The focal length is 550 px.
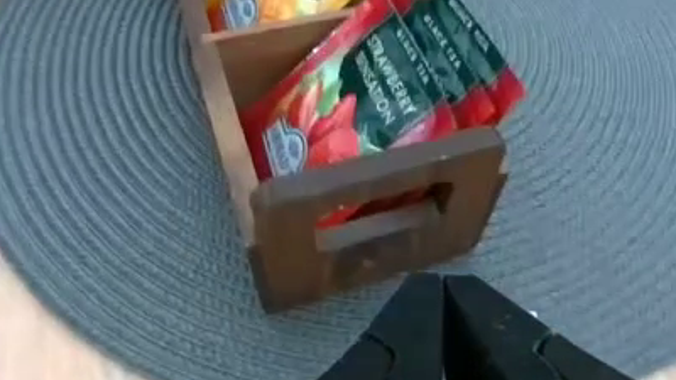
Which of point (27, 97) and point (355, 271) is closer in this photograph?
point (355, 271)

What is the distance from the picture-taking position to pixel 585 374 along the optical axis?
0.201 ft

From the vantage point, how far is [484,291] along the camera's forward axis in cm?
9.1

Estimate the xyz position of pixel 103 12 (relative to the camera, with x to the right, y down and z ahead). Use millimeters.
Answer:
(-111, -85, 272)

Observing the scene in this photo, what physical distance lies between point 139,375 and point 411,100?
0.121 metres

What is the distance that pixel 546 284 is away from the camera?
19.3cm

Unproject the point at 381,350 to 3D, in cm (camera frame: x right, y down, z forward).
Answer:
(0.6, 2.1, 7.0)

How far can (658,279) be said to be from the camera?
0.635ft

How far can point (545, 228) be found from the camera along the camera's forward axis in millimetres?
205

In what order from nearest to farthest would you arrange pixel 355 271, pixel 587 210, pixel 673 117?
pixel 355 271 < pixel 587 210 < pixel 673 117

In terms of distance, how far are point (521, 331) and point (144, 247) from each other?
0.159 metres

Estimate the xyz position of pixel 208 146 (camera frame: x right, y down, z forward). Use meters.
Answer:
(-0.052, -0.018, 0.227)

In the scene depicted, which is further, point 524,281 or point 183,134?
point 183,134

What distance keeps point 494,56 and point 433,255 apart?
0.231 feet

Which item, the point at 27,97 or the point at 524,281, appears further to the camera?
the point at 27,97

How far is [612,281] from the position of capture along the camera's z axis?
0.193 metres

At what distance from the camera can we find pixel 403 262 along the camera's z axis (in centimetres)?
18.4

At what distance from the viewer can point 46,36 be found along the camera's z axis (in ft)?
0.866

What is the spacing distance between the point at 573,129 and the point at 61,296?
21.1cm

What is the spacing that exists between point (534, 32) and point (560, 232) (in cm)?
11.5

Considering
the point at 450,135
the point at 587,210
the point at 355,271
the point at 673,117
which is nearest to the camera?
the point at 450,135

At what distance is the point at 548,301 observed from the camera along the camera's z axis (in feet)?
0.621
